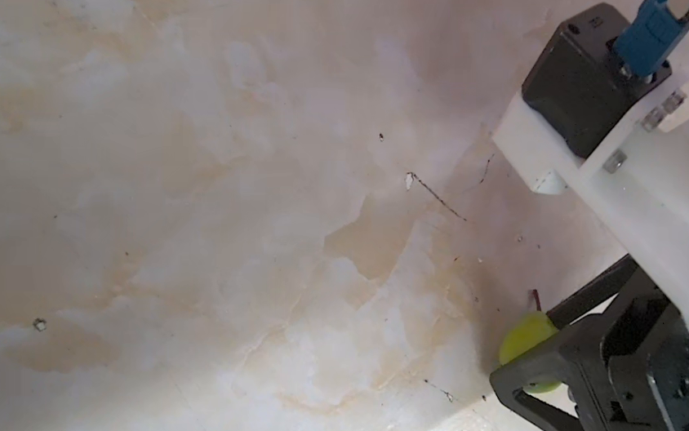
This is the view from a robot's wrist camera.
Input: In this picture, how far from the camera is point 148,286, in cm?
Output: 19.9 centimeters.
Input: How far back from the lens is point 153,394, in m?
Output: 0.193 meters.
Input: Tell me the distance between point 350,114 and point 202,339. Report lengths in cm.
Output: 10.3 centimeters.
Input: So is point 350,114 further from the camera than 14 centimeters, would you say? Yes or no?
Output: Yes.
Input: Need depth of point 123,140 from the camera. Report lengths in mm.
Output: 205 millimeters.
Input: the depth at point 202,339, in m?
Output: 0.202 meters.
